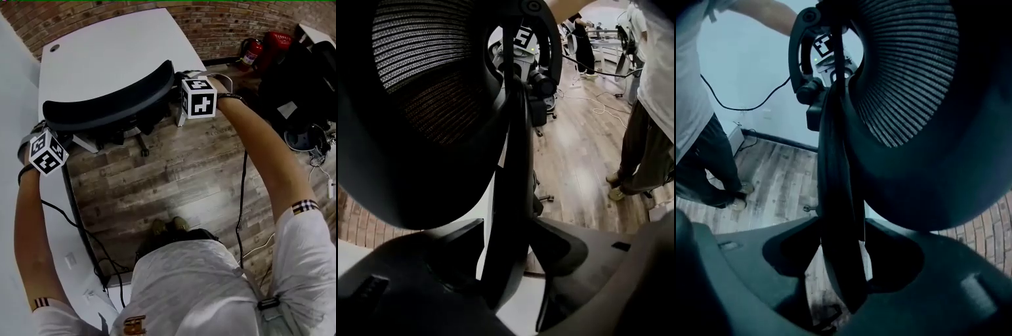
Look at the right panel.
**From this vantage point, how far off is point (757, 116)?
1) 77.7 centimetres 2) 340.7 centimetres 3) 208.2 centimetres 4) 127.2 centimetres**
1) 77.7 centimetres

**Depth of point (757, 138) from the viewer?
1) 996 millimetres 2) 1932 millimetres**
1) 996 millimetres

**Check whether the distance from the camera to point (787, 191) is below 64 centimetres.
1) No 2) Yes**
1) No

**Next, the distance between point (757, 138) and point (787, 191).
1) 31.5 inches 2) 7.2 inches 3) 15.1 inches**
1) 31.5 inches

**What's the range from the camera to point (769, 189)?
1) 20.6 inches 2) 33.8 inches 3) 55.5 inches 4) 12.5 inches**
2) 33.8 inches

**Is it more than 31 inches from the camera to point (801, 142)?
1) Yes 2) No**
1) Yes

